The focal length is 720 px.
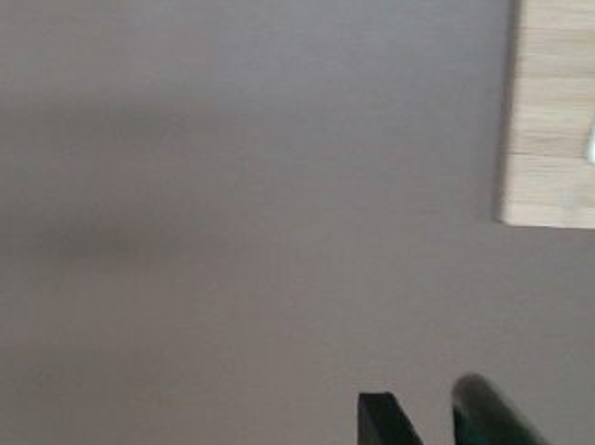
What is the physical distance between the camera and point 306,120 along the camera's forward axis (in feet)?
1.81

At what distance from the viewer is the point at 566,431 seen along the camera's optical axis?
2.067 ft

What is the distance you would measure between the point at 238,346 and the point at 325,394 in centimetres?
8.1

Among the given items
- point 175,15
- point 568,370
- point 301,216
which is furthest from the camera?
point 568,370

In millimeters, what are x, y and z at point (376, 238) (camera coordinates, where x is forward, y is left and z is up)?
(579, -60, -11)

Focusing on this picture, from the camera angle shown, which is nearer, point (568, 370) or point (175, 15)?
point (175, 15)

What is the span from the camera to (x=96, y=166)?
549mm

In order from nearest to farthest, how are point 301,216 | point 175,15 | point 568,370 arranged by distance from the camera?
point 175,15, point 301,216, point 568,370

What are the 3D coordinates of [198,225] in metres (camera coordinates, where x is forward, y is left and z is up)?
(0.566, 0.080, -0.002)

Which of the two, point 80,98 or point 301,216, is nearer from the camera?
point 80,98

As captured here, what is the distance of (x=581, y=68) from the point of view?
1.797 feet

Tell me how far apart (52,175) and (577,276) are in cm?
42.0

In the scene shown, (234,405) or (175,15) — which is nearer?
(175,15)

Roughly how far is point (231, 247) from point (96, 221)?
0.360 ft

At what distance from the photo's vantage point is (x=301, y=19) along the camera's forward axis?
534 mm

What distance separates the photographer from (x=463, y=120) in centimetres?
56.2

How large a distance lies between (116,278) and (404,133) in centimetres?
25.5

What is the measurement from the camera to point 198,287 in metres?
0.58

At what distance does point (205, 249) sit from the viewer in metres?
0.57

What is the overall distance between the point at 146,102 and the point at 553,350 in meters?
0.38

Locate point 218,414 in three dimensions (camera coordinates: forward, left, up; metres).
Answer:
(0.607, 0.067, -0.159)

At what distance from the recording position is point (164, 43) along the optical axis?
53.0cm

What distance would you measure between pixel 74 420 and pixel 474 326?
13.27 inches
